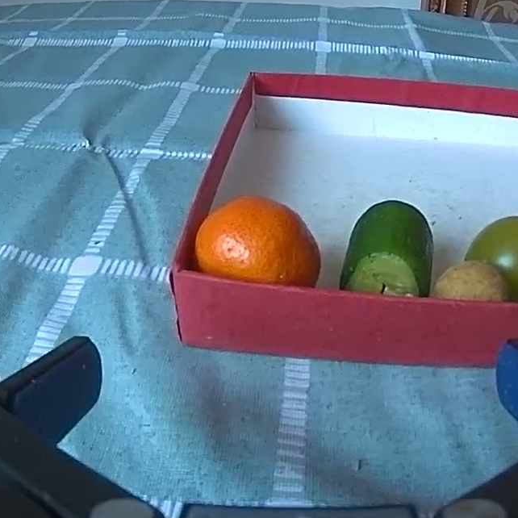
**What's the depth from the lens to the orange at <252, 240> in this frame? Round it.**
19 cm.

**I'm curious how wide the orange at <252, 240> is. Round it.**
4 cm.

